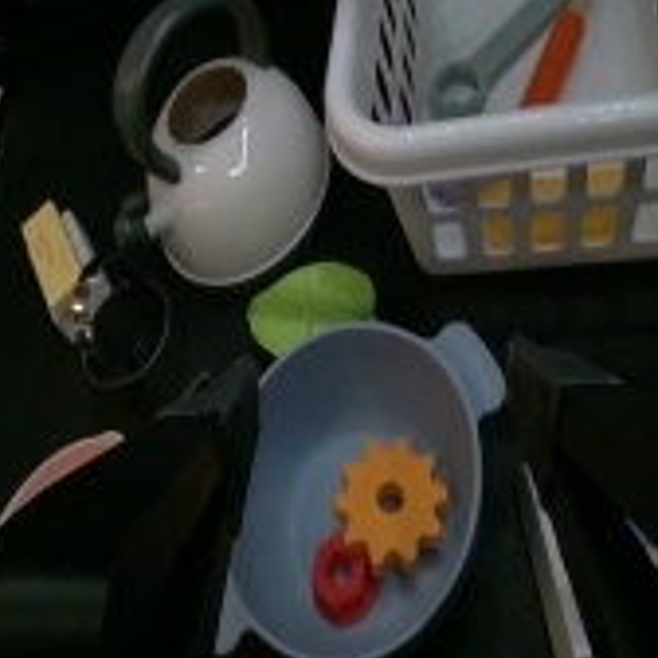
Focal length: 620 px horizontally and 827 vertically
<question>How much more remote from the camera is point (526, 644) than point (9, 648)? Answer in millimetres.</question>
<answer>196 millimeters</answer>
<question>Find the real distance, not the image one, between point (303, 25) and point (526, 644). Answer in millimetres.</question>
<answer>359 millimeters</answer>
<question>Which is farther from the spot the photo was taken from, point (381, 530) or point (319, 280)?</question>
<answer>point (319, 280)</answer>
<question>Is point (303, 25) located more distant from the camera compared to point (319, 448)? (yes/no)</question>
<answer>yes</answer>
<question>What's the spatial distance between point (9, 648) and point (471, 601)? Answer in millimetres.</question>
<answer>242 millimeters</answer>
<question>For this image, determine the depth of point (471, 601). Answer in millimetres.</question>
<answer>282 millimeters</answer>
